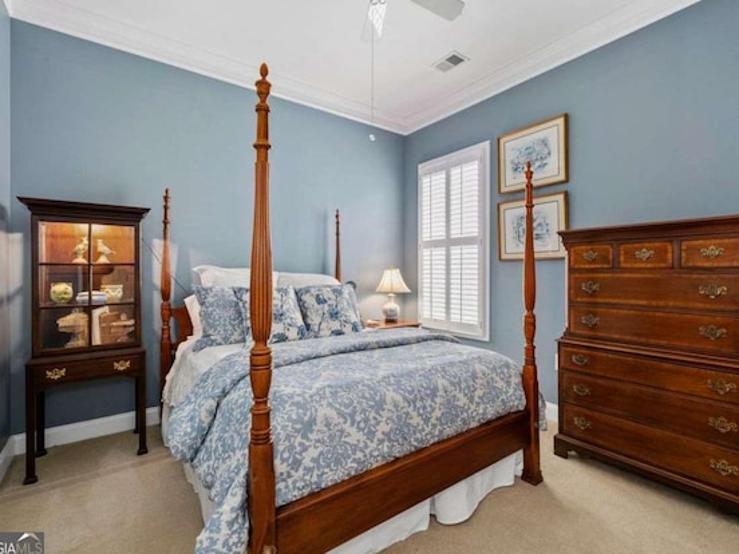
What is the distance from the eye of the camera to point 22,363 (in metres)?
2.74

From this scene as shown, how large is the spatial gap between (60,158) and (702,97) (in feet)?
14.1

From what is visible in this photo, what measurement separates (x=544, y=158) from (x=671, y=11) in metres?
1.16

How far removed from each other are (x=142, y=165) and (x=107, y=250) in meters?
0.78

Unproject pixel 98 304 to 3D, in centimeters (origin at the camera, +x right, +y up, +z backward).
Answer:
(-182, -18, -270)

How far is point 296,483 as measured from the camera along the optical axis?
1.38m

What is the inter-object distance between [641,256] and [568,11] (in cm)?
181

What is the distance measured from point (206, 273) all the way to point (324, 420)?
6.90 ft

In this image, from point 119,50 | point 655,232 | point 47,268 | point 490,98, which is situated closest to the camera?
point 655,232

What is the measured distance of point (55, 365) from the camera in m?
2.45

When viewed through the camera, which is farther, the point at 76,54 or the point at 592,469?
the point at 76,54

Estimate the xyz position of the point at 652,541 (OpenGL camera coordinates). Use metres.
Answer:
(1.30, -1.21, -1.73)

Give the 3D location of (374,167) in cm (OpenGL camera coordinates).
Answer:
(6, 125, -444)

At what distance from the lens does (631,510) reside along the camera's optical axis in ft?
6.42

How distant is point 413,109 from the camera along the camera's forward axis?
4.26m

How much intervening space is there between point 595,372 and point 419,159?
300cm

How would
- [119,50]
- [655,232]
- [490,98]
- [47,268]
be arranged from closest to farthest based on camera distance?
[655,232], [47,268], [119,50], [490,98]

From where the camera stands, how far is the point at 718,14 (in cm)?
226

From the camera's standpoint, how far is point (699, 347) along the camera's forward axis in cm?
194

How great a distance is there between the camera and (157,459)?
2.62 m

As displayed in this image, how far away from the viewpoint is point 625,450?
2.19 metres

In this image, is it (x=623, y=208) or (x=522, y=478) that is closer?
(x=522, y=478)

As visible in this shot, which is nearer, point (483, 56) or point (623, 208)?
point (623, 208)
